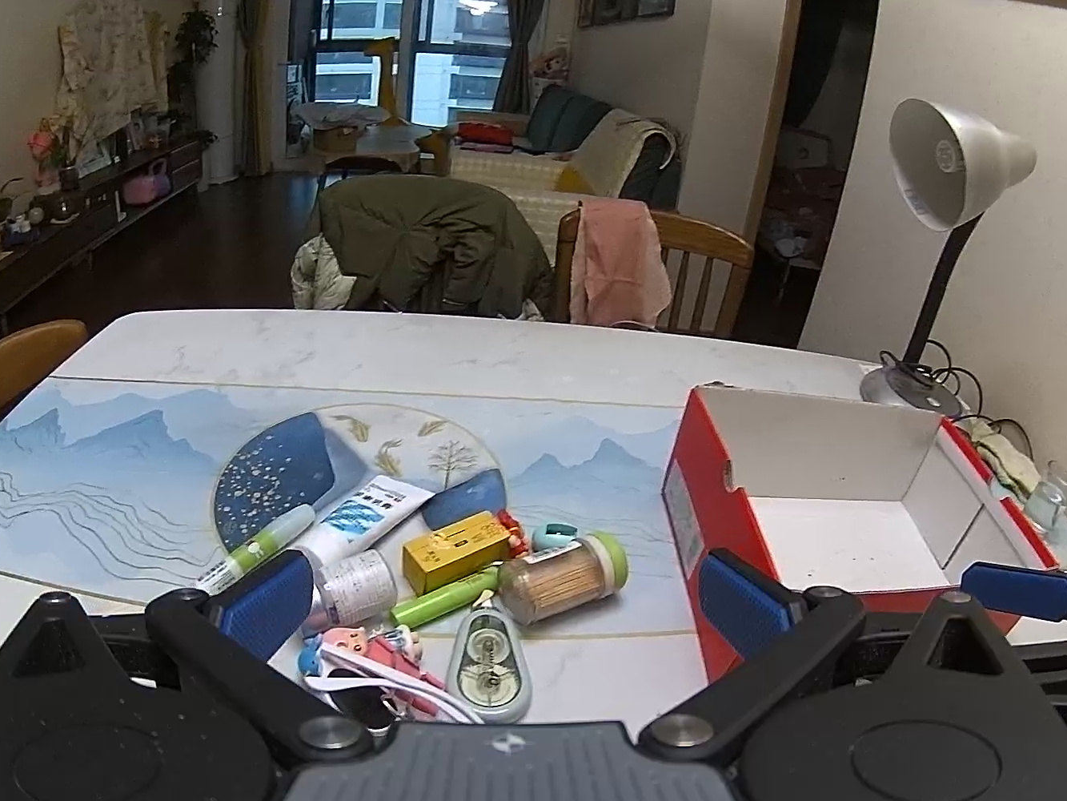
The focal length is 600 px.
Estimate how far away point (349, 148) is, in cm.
327.4
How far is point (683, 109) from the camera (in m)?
2.050
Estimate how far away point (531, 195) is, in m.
2.058
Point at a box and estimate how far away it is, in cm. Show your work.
Location: (435, 559)
Edges: (445, 527), (466, 575)
Size in the image = √((466 − 445)² + (575 − 527)²) = 52 px
Physical size ≈ 3.7 cm
Distance from the camera = focal length × physical size ÷ size in the image = 600 × 3.7 ÷ 52 = 42.7 cm
